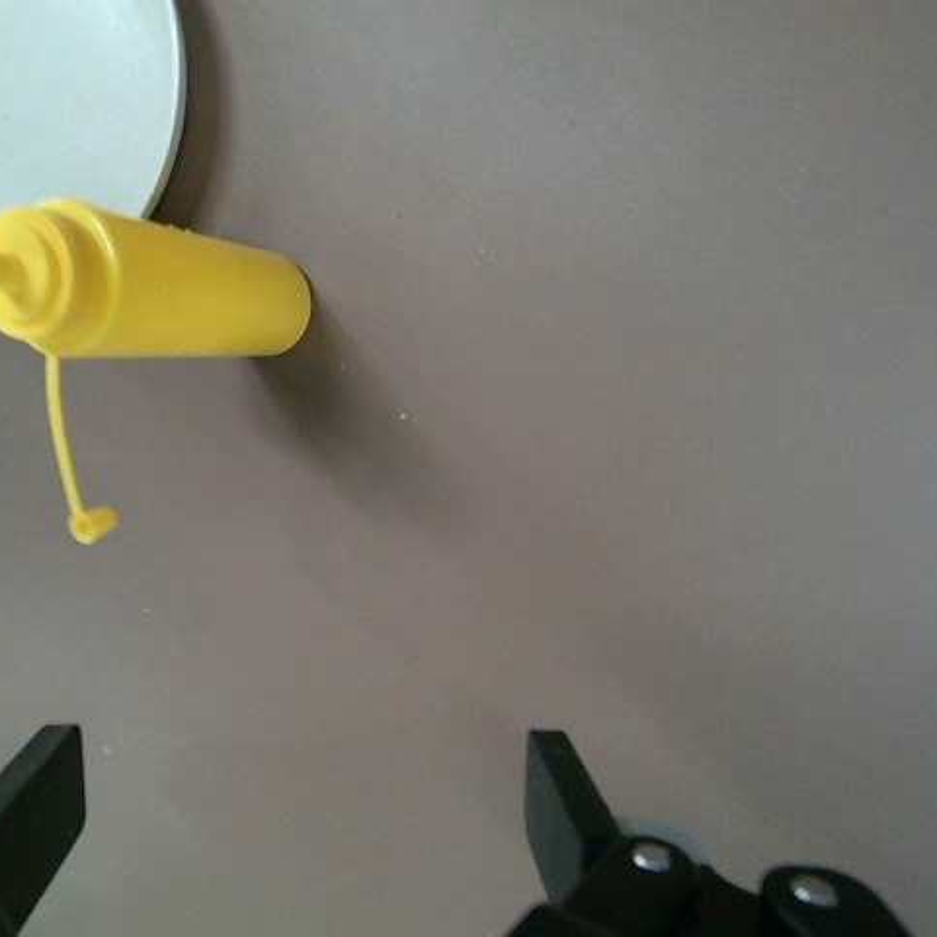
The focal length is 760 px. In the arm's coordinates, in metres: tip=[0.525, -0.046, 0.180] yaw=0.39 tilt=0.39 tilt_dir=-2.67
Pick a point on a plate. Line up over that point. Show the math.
Plate: pixel (2, 102)
Where the gripper would land: (493, 549)
Gap right in the picture ~ -0.255 m
Gap up in the picture ~ 0.216 m
Picture right, in the arm's axes = (cos(yaw), sin(yaw)) = (cos(0.39), sin(0.39)) = (0.925, 0.380)
Picture up, in the arm's axes = (-sin(yaw), cos(yaw)) = (-0.380, 0.925)
Move = gap right * picture right + gap up * picture up = -0.255 * (0.925, 0.380) + 0.216 * (-0.380, 0.925) = (-0.318, 0.103) m
New position = tip + move = (0.525, -0.046) + (-0.318, 0.103) = (0.207, 0.057) m
Distance to move = sqrt((-0.318)**2 + 0.103**2) = 0.334 m
Lined up before the move (within 0.02 m)? 0.334 >= 0.02, so no
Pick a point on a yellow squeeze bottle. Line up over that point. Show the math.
Yellow squeeze bottle: pixel (81, 282)
Where the gripper would land: (493, 549)
Gap right in the picture ~ -0.087 m
Gap up in the picture ~ 0.106 m
Picture right, in the arm's axes = (cos(yaw), sin(yaw)) = (cos(0.39), sin(0.39)) = (0.925, 0.380)
Picture up, in the arm's axes = (-sin(yaw), cos(yaw)) = (-0.380, 0.925)
Move = gap right * picture right + gap up * picture up = -0.087 * (0.925, 0.380) + 0.106 * (-0.380, 0.925) = (-0.121, 0.065) m
New position = tip + move = (0.525, -0.046) + (-0.121, 0.065) = (0.404, 0.019) m
Distance to move = sqrt((-0.121)**2 + 0.065**2) = 0.137 m
Lined up before the move (within 0.02 m)? 0.137 >= 0.02, so no
